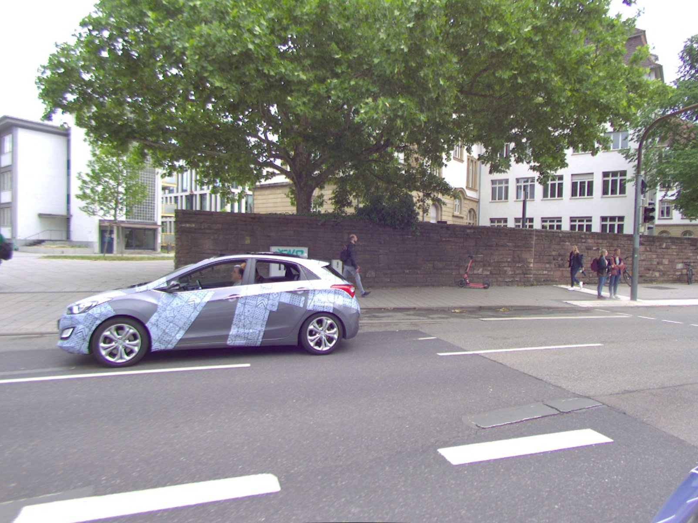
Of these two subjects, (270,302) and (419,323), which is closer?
(270,302)

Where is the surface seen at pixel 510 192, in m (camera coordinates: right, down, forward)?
(14.66, -6.05, 39.07)

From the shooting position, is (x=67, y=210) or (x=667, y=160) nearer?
(x=667, y=160)

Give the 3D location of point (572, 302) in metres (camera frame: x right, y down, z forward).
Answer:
(6.99, 1.23, 13.44)

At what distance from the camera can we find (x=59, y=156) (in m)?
41.6

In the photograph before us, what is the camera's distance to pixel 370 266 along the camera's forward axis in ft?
49.2

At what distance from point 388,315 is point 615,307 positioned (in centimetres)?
735

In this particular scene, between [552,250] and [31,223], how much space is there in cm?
4366

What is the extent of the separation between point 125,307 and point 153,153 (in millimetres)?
12842

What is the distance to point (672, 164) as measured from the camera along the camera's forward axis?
2431 cm

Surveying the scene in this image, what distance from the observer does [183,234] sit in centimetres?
1284

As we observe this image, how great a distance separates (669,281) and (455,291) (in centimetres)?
1348

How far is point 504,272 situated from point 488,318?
773cm

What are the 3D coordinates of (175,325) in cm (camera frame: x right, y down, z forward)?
(-228, 81, 574)

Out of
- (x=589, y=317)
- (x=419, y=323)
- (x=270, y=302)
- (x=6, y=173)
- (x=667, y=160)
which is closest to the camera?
(x=270, y=302)

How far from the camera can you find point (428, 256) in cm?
1582

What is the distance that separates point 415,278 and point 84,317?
11554mm

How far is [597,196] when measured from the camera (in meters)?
34.7

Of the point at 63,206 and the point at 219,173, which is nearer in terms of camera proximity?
the point at 219,173

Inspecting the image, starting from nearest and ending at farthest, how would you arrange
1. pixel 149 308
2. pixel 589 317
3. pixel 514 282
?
pixel 149 308, pixel 589 317, pixel 514 282

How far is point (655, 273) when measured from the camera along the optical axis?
2060 centimetres

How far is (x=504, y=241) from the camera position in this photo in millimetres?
16999

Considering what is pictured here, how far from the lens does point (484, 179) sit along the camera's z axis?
4057cm
